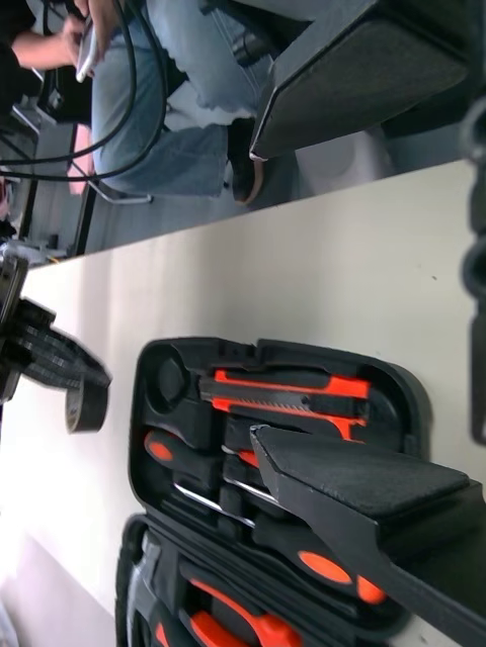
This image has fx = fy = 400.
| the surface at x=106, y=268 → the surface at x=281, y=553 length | 35 centimetres. |
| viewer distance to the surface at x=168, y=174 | 105 centimetres. |
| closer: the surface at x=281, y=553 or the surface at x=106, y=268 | The surface at x=281, y=553. |
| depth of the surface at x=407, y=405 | 20 centimetres. |
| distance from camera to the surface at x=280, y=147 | 10 centimetres. |
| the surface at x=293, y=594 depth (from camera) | 22 centimetres. |
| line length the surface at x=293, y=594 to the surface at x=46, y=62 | 113 centimetres. |
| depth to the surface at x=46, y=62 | 92 centimetres. |
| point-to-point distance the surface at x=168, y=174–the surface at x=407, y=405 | 99 centimetres. |
